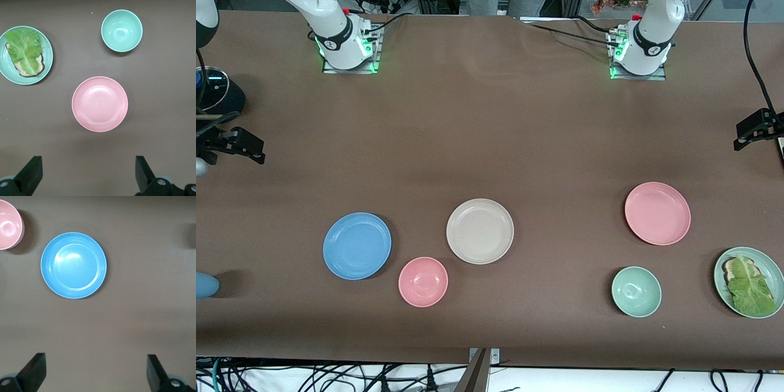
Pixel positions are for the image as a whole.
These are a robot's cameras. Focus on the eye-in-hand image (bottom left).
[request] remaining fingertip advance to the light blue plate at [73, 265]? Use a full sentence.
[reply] Projected onto the approach axis, the distance from the fingertips to the light blue plate at [73, 265] comes to 0.391 m.
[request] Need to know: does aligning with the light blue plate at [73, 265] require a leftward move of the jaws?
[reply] Yes.
